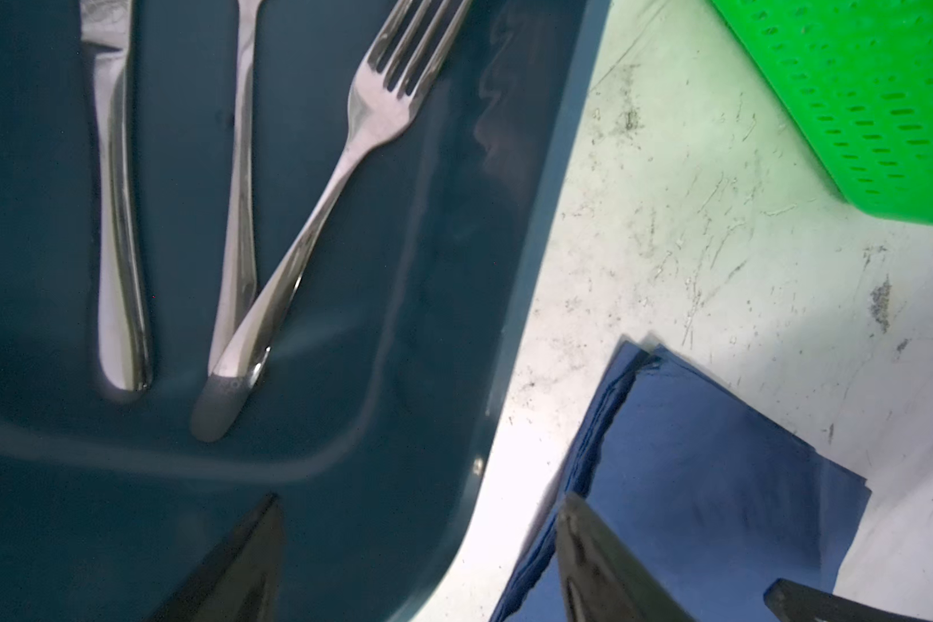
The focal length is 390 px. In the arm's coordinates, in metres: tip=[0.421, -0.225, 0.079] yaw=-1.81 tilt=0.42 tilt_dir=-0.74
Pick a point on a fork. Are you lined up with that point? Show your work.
Fork: pixel (394, 77)
Spot straight below the gripper: (423, 521)
Offset right in the picture ~ 0.002 m
Offset up in the picture ~ 0.118 m
Picture right, in the arm's axes = (cos(yaw), sin(yaw)) = (cos(-1.81), sin(-1.81)) = (-0.237, -0.972)
Picture up, in the arm's axes = (-sin(yaw), cos(yaw)) = (0.972, -0.237)
Move = offset right * picture right + offset up * picture up = 0.002 * (-0.237, -0.972) + 0.118 * (0.972, -0.237) = (0.114, -0.030) m
Goal = tip + move = (0.421, -0.225) + (0.114, -0.030) = (0.535, -0.255) m
Distance to move = sqrt(0.114**2 + (-0.030)**2) = 0.118 m
Lined up (within 0.02 m)? 0.118 >= 0.02, so no
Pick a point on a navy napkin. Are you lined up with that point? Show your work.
Navy napkin: pixel (719, 496)
Spot straight below the gripper: (423, 521)
Offset right in the picture ~ 0.168 m
Offset up in the picture ~ -0.055 m, ignoring height (the point only appears above the landing spot because of the viewpoint)
Picture right, in the arm's axes = (cos(yaw), sin(yaw)) = (cos(-1.81), sin(-1.81)) = (-0.237, -0.972)
Picture up, in the arm's axes = (-sin(yaw), cos(yaw)) = (0.972, -0.237)
Move = offset right * picture right + offset up * picture up = 0.168 * (-0.237, -0.972) + (-0.055) * (0.972, -0.237) = (-0.093, -0.150) m
Goal = tip + move = (0.421, -0.225) + (-0.093, -0.150) = (0.328, -0.375) m
Distance to move = sqrt((-0.093)**2 + (-0.150)**2) = 0.176 m
Lined up (within 0.02 m)? 0.176 >= 0.02, so no
